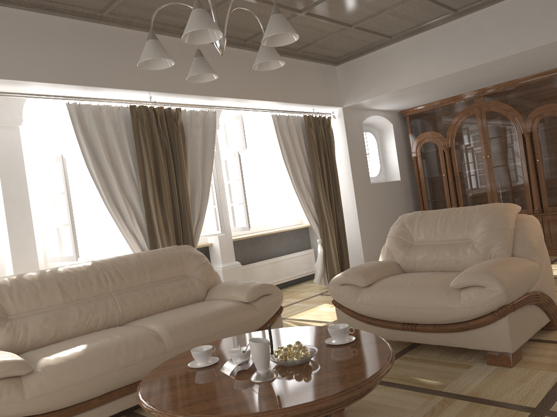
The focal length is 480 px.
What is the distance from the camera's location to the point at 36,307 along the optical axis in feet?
9.78

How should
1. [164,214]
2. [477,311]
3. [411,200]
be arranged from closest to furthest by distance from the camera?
[477,311] → [164,214] → [411,200]

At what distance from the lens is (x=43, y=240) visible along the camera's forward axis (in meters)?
4.57

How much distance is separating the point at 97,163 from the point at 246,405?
3.06 metres

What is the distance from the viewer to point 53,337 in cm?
294

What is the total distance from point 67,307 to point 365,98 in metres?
4.45

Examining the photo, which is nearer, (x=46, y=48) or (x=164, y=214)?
(x=46, y=48)

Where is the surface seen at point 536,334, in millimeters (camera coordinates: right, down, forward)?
(1732, 847, 3243)

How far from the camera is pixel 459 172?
6.88 m

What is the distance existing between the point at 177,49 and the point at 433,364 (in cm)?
357

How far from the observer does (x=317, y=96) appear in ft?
19.9

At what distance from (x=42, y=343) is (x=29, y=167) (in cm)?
213

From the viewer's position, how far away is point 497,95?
641cm

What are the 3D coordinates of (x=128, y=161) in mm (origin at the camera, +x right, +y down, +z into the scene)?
(-1354, -425, 4357)

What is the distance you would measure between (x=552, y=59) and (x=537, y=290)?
11.4ft

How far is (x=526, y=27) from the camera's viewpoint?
4.79 meters

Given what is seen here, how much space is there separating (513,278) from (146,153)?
10.3ft

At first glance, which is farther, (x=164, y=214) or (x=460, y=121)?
(x=460, y=121)

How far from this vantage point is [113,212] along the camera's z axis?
4.21 m

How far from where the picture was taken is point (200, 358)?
89.3 inches

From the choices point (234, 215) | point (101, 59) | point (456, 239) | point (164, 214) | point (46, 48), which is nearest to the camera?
point (456, 239)

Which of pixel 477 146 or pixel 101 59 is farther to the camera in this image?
pixel 477 146

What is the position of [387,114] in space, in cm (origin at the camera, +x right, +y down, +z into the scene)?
(162, -140, 720)
